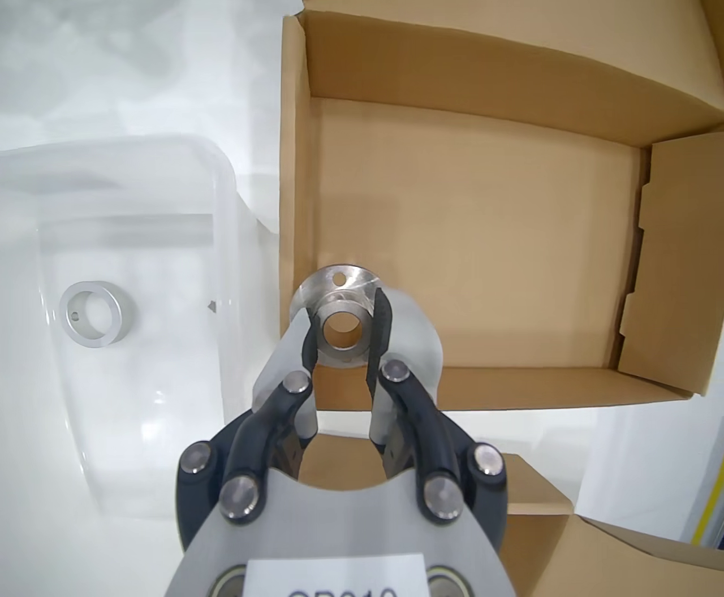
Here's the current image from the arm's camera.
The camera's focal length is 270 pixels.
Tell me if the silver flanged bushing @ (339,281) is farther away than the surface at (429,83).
no
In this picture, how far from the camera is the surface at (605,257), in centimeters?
22.9 cm from the camera.
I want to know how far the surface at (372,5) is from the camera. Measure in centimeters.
About 13.4 cm from the camera.
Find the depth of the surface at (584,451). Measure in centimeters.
About 25.9 cm.
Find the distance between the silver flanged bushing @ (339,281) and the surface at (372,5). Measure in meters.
Somewhere around 0.153 m.
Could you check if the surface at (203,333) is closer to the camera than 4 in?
no
